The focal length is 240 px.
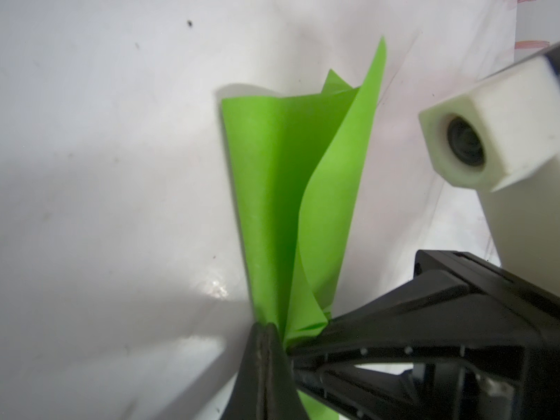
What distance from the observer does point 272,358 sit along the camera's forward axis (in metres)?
0.074

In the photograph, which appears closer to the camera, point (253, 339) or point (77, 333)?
point (77, 333)

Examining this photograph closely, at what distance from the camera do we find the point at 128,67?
5.8 centimetres

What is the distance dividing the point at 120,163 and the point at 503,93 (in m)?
0.104

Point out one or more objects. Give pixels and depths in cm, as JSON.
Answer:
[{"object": "paper", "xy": [265, 189], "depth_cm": 8.7}]

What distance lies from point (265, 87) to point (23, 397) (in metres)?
0.106

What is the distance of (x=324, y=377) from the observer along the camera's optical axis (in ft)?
0.329

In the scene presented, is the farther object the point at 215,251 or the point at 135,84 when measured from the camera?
the point at 215,251

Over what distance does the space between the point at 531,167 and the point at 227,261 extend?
9.8 cm

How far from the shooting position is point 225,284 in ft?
0.284

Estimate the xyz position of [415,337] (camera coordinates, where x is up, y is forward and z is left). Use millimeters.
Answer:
(-42, 87, -47)

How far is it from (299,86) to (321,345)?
0.324ft

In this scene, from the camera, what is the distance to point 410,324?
0.305 feet

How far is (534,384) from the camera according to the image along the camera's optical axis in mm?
77

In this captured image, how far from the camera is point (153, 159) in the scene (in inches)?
2.53

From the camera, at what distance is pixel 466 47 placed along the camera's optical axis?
0.835 feet

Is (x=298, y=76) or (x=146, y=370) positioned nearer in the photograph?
(x=146, y=370)

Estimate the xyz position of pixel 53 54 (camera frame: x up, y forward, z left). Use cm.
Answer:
(3.3, 4.8, 5.1)
